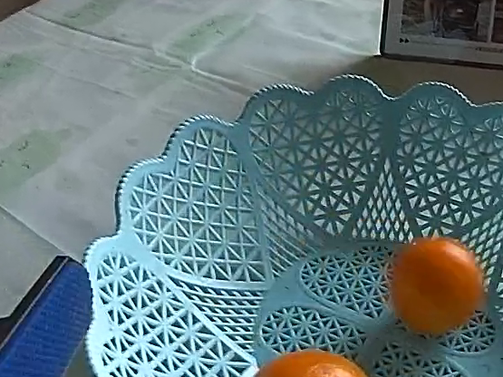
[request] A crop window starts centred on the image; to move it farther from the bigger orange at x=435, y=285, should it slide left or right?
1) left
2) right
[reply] 1) left
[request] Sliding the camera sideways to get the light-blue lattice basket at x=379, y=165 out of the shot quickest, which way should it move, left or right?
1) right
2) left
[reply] 2) left
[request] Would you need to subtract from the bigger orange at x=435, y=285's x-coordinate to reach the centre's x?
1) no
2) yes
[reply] 2) yes
